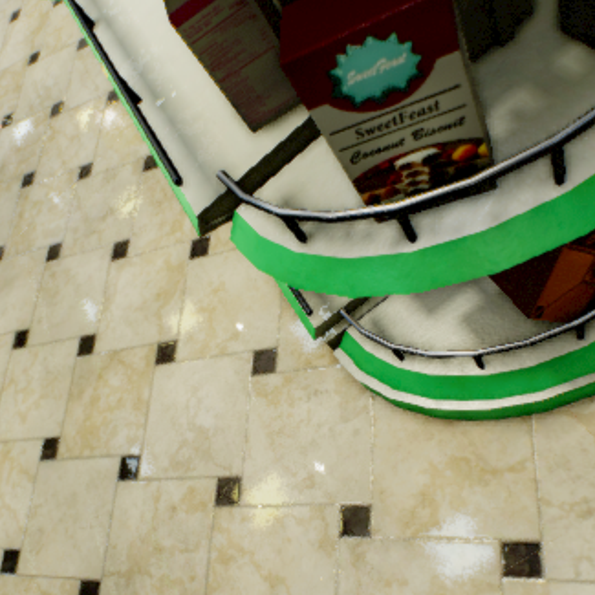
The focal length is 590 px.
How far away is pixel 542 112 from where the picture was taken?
100 cm

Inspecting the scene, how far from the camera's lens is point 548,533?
133cm

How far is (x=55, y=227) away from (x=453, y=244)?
2.39m

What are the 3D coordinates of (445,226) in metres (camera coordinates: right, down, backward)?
(0.24, -0.11, -0.98)

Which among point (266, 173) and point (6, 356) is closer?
point (266, 173)

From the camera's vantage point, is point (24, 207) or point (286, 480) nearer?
point (286, 480)

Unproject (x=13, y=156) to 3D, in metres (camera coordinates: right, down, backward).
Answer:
(-1.56, -0.75, -3.38)

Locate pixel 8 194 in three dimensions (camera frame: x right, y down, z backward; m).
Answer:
(-1.54, -0.52, -3.24)

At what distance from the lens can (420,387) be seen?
153cm

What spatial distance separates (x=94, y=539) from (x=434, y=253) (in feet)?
5.33

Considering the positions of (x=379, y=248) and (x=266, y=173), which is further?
(x=266, y=173)

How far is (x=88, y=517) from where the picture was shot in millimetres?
1994

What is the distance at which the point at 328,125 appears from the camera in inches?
33.8

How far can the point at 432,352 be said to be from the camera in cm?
142

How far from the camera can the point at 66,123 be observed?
326 cm

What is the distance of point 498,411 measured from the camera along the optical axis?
1.46m

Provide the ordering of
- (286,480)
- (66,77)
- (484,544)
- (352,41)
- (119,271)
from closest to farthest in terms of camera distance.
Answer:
1. (352,41)
2. (484,544)
3. (286,480)
4. (119,271)
5. (66,77)

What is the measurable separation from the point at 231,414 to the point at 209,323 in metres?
0.39

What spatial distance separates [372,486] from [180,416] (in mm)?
765

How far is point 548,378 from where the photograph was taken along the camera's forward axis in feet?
4.58

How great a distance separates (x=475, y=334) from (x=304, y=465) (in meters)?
0.63

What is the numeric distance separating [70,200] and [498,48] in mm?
2328

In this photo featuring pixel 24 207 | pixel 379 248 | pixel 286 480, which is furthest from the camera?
pixel 24 207
